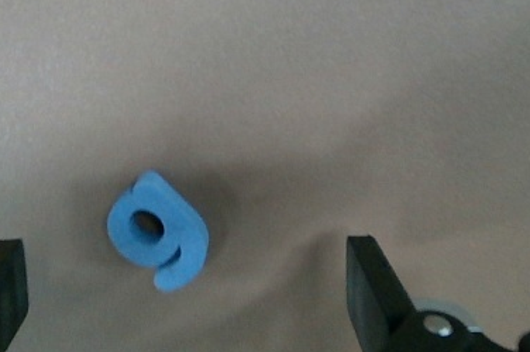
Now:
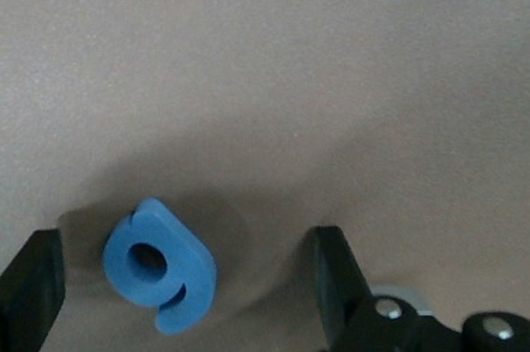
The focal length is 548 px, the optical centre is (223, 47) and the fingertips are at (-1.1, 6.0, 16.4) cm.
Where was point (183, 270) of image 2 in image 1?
[178, 234]
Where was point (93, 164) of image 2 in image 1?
[98, 141]
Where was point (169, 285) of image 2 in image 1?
[166, 247]
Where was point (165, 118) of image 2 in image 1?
[162, 100]
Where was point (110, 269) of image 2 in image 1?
[113, 234]
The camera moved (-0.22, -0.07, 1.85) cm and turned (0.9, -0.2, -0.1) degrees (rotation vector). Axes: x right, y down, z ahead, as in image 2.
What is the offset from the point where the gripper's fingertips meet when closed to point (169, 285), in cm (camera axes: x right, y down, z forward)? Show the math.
Same point in image 1: (166, 247)
Lens distortion: small
Corrected for the turn = (166, 247) rotated by (-0.9, 0.2, 0.1) degrees = (167, 257)
Parallax in y = 257 - 285 = -28 px
Pixels from centre = 257 - 47 = 210 px
Depth = (focal length × move down - pixels from centre × move ahead) / parallax = (548 × (-0.07) - 210 × 1.85) / (-28) = (-38.36 - 388.5) / (-28) = -426.86 / (-28) = 15.2 cm
Right of the camera = (x - centre x) × depth / focal length = (169 - 223) × 15.2 / 548 = -1.5 cm
Down from the camera = (y - centre y) × depth / focal length = (285 - 47) × 15.2 / 548 = 6.6 cm
From the fingertips = (right, down, depth) - fingertips = (-1.5, 6.6, 15.2) - (-1.1, 6.0, 16.4) = (-0.4, 0.6, -1.2) cm
Between the fingers? yes
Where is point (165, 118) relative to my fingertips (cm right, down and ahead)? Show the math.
Same point in image 1: (162, 100)
Lens distortion: small
Corrected for the turn = (162, 100) rotated by (-0.9, 0.2, 0.1) degrees = (164, 109)
Parallax in y = 109 - 118 = -9 px, too small to triangulate
Depth ≈ 15.1 cm
Right of the camera = (x - centre x) × depth / focal length = (165 - 223) × 15.1 / 548 = -1.6 cm
Down from the camera = (y - centre y) × depth / focal length = (118 - 47) × 15.1 / 548 = 2.0 cm
From the fingertips = (right, down, depth) - fingertips = (-1.6, 2.0, 15.1) - (-1.1, 6.0, 16.4) = (-0.5, -4.0, -1.3) cm
Between the fingers? no
